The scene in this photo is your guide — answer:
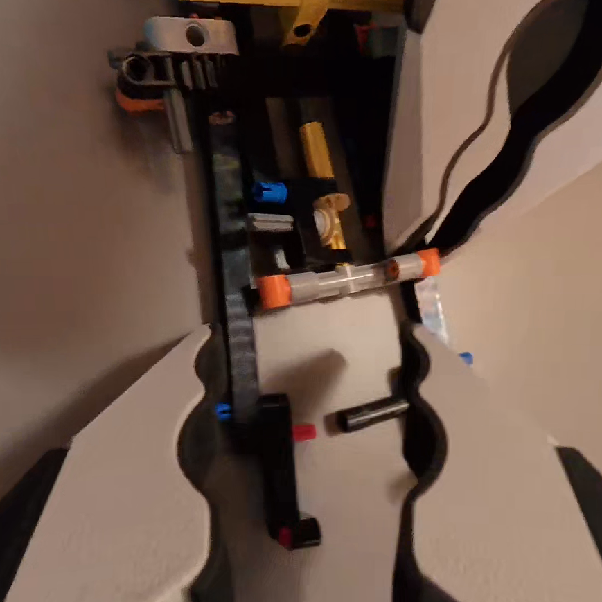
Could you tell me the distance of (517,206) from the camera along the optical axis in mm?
155

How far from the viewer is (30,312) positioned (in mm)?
142

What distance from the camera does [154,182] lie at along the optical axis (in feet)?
0.524

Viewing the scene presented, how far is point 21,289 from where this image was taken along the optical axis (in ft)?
0.466

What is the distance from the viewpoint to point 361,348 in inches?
6.74

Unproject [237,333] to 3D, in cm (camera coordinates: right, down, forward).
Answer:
(-1.7, 1.0, 15.2)

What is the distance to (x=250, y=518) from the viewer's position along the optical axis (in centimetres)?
14.8

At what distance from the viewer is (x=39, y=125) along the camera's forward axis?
0.152m

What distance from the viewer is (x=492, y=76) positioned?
0.133m

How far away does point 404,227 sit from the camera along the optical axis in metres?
0.161
